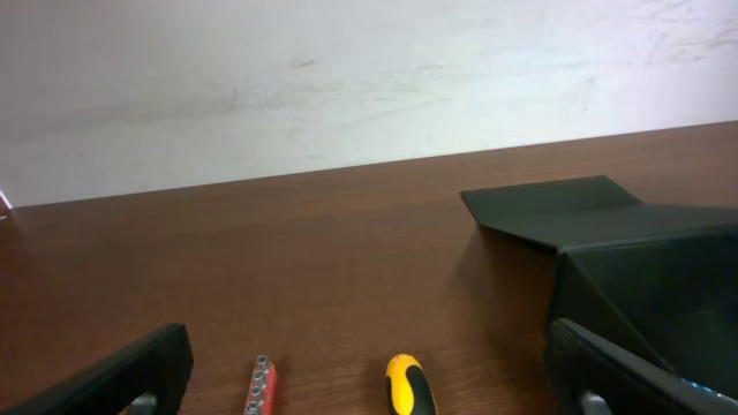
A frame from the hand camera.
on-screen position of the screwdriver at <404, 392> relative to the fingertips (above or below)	below
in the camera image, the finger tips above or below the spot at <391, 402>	above
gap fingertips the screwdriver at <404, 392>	17 cm
